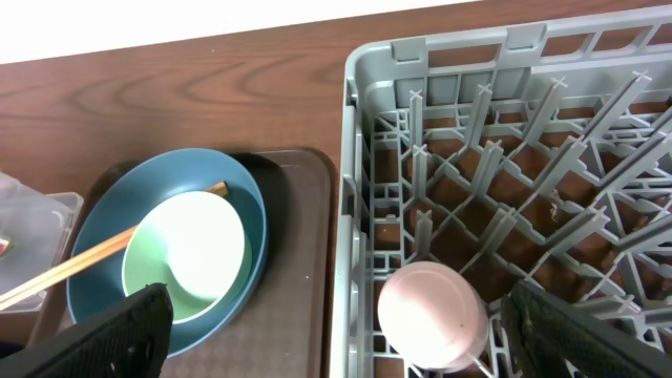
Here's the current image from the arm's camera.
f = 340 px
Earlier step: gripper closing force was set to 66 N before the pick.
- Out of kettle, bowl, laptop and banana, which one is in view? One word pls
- Bowl
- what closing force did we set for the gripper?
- 66 N
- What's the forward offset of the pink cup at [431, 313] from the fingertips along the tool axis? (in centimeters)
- 7.6 cm.
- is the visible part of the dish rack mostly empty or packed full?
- It's mostly empty, with just one pale pink item in it.
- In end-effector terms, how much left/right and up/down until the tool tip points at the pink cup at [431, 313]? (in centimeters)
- Right by 5.6 cm and down by 7.6 cm.
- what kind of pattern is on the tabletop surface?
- It has a brown wood grain pattern.
